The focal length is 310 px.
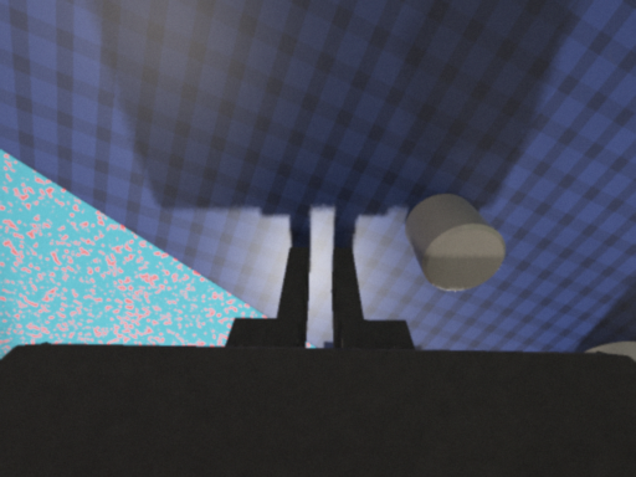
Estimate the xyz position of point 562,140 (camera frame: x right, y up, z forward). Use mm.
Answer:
(86, 34, 108)

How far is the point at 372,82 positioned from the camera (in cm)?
9.9

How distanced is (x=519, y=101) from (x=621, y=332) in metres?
0.140

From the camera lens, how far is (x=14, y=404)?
0.049m

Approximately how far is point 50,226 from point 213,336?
0.084 m

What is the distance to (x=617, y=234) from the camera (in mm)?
128

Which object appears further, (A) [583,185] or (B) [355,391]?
(A) [583,185]

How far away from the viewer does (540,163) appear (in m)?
0.112

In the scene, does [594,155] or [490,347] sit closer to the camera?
[594,155]

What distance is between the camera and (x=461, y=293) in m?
0.144

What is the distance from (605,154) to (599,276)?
0.197 ft

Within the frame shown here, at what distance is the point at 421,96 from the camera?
0.101 metres

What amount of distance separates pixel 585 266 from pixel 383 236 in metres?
0.092

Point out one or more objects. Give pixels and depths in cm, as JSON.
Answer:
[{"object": "cylinder", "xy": [454, 242], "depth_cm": 9.8}]

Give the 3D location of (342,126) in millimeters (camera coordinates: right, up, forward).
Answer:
(8, 38, 105)

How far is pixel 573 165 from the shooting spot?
0.113 metres

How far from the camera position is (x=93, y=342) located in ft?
0.527

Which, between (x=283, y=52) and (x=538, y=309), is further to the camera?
(x=538, y=309)
